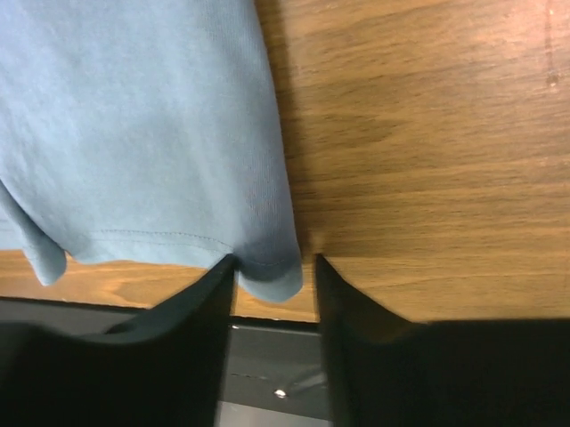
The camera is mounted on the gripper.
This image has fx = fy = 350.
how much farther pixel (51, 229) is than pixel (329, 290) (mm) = 74
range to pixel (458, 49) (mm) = 89
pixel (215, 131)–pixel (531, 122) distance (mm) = 93
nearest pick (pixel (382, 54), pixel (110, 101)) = pixel (382, 54)
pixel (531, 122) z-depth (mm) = 96
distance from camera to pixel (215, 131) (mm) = 113
